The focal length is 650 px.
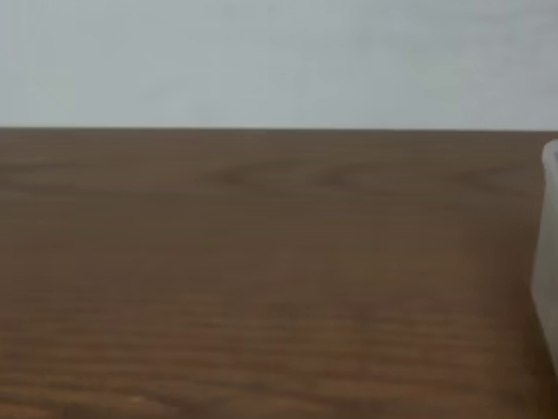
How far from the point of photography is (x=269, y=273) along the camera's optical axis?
42.1 cm

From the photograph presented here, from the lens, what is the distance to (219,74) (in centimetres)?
59.3

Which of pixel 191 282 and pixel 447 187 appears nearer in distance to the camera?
pixel 191 282

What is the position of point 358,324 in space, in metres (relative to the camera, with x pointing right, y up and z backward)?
(0.048, -0.068, -0.377)

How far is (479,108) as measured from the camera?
1.971 feet

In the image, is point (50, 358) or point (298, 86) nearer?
point (50, 358)

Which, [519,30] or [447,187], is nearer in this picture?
[447,187]

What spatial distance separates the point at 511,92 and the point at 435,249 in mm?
231

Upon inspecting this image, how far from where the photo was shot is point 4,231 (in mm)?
466

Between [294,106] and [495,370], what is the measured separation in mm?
337

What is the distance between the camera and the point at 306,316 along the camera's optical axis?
0.383 metres

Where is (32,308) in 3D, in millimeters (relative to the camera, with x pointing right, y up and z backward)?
(-144, -59, -392)

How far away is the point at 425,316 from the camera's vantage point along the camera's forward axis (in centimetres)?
38.1

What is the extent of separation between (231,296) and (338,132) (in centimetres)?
26.5

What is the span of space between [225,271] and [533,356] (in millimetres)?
197

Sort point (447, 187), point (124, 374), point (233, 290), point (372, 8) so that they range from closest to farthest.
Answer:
point (124, 374) → point (233, 290) → point (447, 187) → point (372, 8)

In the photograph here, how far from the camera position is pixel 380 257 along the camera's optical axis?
0.436 metres

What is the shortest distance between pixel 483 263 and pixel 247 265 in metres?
0.159

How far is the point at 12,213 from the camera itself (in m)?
0.487

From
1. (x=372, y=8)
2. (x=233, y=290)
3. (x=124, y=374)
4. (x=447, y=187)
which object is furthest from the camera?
(x=372, y=8)

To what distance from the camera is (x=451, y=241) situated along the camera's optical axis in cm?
45.3

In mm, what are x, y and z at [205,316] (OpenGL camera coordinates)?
(-42, -63, -384)

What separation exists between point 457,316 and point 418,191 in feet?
0.508
